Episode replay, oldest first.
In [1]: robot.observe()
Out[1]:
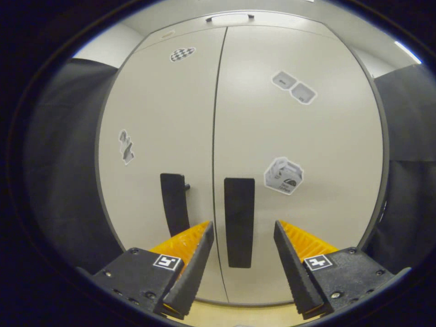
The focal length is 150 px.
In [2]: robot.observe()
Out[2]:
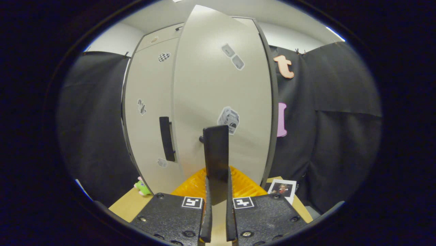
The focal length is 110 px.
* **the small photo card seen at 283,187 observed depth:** 48.3 cm
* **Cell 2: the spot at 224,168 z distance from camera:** 12.9 cm
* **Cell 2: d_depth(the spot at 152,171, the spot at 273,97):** 7.9 cm
